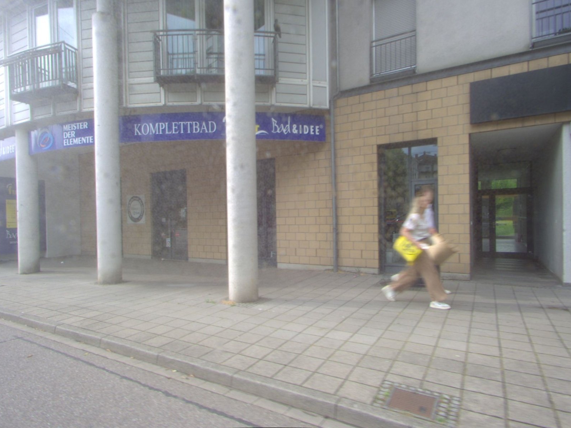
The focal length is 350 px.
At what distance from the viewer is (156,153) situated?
12.1m

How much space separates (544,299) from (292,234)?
547 centimetres

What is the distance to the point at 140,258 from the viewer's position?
12.5 meters

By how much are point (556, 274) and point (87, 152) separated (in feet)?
51.6

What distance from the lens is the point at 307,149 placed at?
364 inches

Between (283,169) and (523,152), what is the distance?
6.55m

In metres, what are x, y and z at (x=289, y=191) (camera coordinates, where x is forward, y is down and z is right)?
(9.54, -0.59, 0.11)

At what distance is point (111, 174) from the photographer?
25.0 feet

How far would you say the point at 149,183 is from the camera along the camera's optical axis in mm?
12328

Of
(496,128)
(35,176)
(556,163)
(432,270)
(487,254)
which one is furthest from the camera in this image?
(487,254)

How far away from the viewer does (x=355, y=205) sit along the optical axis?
8.62 m

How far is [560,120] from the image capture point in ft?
22.0

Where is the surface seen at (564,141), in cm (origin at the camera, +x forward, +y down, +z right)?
(679, -129, 520)

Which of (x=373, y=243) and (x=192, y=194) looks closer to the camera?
(x=373, y=243)

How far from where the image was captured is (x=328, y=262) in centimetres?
896

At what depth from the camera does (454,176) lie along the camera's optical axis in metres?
7.58

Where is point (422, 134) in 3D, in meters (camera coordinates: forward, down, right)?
(7.88, -1.69, 3.01)

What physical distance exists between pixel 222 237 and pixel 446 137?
6567mm

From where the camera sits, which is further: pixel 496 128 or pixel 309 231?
pixel 309 231

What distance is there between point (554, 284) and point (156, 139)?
355 inches

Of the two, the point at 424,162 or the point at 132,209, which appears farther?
the point at 132,209

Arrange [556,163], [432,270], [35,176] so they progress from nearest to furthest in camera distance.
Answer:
[432,270]
[556,163]
[35,176]

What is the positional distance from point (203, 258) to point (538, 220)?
10.4 m
